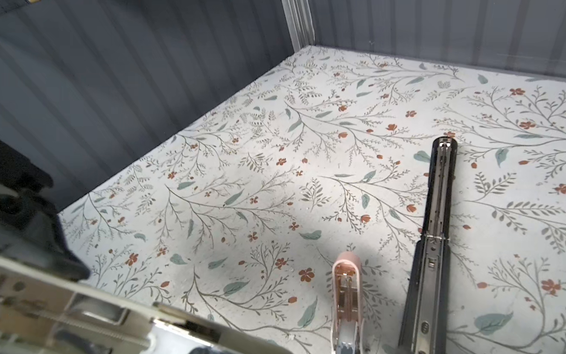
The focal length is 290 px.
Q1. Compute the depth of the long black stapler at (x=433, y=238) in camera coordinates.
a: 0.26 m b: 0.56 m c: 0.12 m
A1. a

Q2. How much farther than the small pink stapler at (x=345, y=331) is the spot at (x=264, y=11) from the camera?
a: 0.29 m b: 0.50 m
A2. b

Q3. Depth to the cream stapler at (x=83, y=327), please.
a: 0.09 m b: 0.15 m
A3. a

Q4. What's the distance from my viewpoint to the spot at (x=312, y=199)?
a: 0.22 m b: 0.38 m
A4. b

